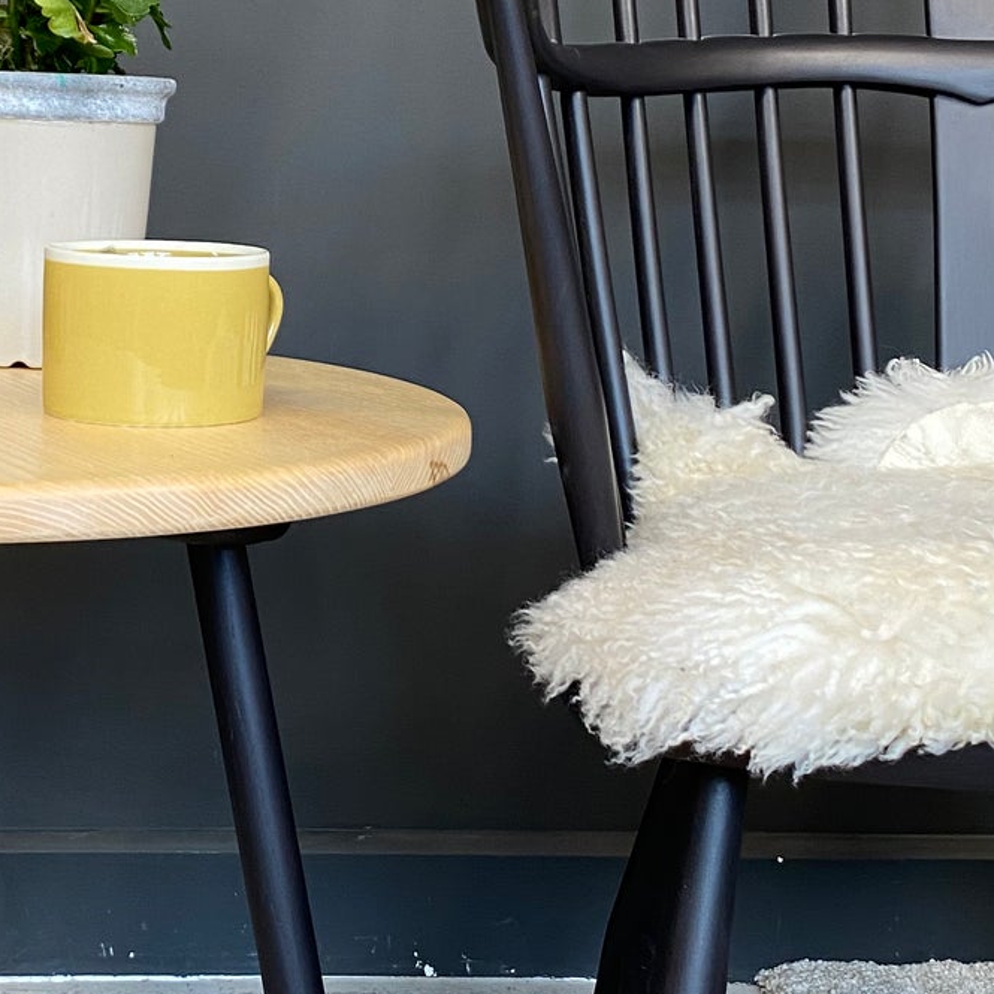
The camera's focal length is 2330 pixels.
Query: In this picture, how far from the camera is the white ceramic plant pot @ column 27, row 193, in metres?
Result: 1.177
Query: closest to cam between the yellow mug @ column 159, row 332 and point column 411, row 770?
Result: yellow mug @ column 159, row 332
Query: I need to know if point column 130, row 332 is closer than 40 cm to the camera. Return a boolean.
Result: false
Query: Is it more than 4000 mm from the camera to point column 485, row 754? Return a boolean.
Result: false
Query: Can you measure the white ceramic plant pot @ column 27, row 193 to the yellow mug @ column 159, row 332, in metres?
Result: 0.168
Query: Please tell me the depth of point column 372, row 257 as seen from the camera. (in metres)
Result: 1.583
